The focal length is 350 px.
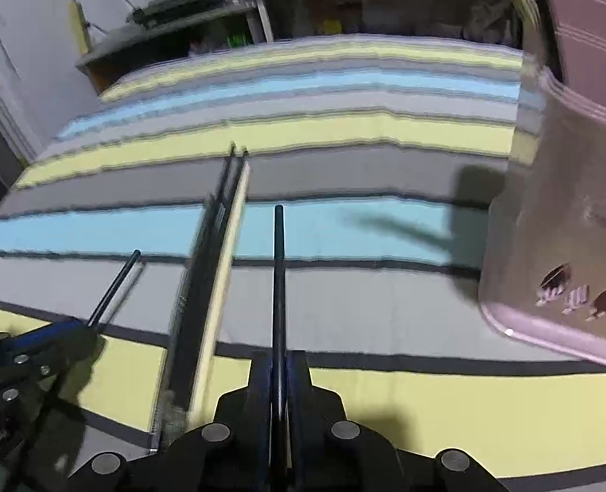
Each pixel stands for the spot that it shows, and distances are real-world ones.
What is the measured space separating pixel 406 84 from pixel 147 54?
1.280 metres

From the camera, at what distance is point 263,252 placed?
193mm

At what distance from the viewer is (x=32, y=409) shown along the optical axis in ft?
0.312

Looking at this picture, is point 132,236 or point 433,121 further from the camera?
point 433,121

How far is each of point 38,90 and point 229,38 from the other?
2.334ft

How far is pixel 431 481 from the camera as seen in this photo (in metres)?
0.062

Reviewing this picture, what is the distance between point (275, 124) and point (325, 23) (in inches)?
48.22

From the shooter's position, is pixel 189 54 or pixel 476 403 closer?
pixel 476 403

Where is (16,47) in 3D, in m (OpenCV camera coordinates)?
(-0.935, -0.705, 0.749)

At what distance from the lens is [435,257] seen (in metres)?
0.173

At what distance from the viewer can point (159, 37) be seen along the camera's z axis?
1124 mm

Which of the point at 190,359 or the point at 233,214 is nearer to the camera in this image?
the point at 190,359

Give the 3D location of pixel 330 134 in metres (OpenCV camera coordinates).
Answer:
(0.022, -0.085, 0.260)

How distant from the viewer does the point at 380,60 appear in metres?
0.359

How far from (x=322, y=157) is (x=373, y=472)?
211 mm

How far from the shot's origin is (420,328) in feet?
0.490

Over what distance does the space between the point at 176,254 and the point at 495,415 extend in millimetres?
190

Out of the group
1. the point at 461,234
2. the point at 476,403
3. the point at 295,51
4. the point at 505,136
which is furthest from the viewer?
the point at 295,51

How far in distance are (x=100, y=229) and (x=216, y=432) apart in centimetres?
21.9

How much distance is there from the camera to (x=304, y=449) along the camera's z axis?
0.072m

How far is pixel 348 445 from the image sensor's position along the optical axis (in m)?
0.072

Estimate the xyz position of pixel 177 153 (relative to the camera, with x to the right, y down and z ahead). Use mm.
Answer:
(-106, -81, 284)

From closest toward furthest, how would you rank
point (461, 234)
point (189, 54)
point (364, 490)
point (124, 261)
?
1. point (364, 490)
2. point (461, 234)
3. point (124, 261)
4. point (189, 54)
